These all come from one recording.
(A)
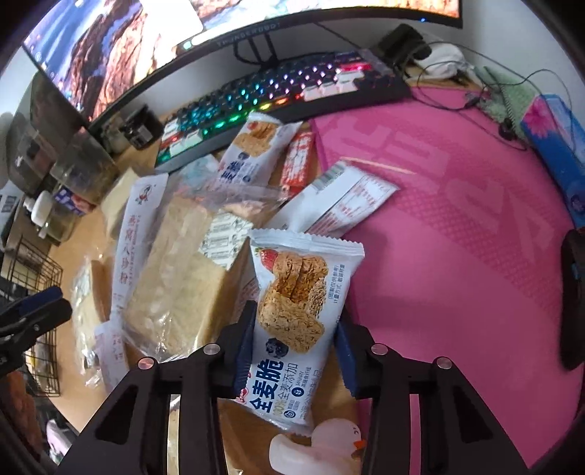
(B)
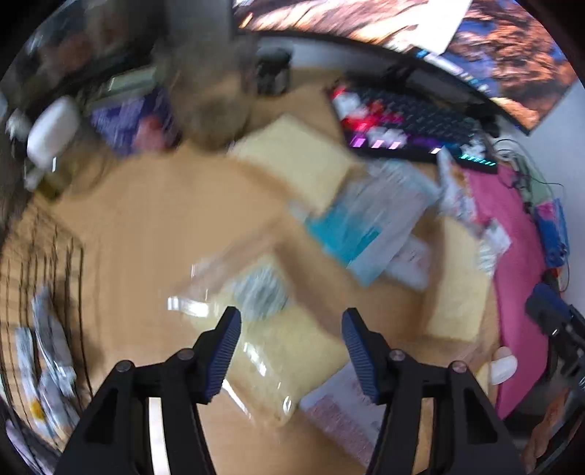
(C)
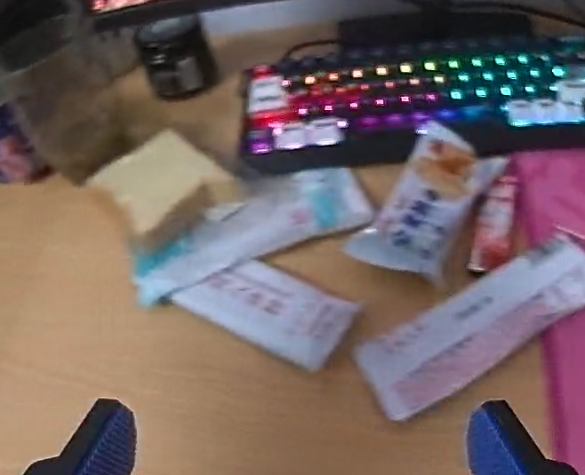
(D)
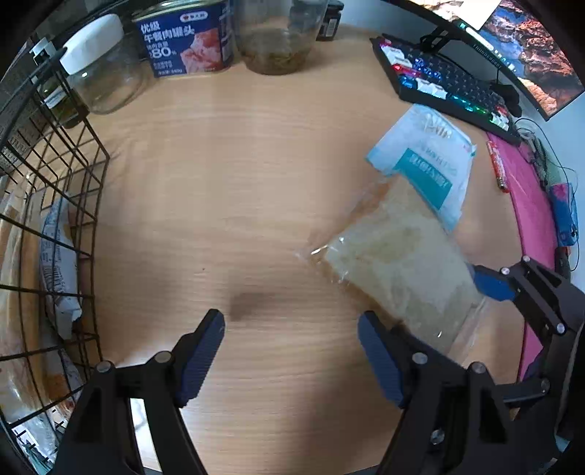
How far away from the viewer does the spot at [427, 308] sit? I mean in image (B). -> 15.8 cm
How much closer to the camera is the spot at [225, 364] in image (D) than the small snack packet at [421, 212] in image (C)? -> 19.1 cm
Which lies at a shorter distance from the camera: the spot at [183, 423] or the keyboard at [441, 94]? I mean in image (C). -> The spot at [183, 423]
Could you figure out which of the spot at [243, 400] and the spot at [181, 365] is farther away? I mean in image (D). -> The spot at [243, 400]
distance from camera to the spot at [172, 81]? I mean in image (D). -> 16.2 cm
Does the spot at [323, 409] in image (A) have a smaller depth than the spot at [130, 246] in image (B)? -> Yes
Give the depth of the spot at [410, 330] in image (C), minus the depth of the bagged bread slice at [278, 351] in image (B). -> 14.0 cm
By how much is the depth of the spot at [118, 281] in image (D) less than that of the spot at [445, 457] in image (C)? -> 12.2 cm
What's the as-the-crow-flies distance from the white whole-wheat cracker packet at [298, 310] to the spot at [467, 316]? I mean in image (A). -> 10.8 cm
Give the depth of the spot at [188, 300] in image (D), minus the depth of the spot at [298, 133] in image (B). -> -6.5 cm
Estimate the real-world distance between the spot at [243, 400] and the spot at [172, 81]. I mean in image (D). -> 29.1 cm
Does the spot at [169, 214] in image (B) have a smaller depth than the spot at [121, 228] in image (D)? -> No
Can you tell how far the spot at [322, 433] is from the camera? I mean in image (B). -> 12.5 cm
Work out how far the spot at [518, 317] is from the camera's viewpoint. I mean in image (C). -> 27.0 cm
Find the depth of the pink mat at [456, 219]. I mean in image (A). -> 13.0 cm
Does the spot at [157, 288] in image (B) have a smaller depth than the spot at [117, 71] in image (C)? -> Yes
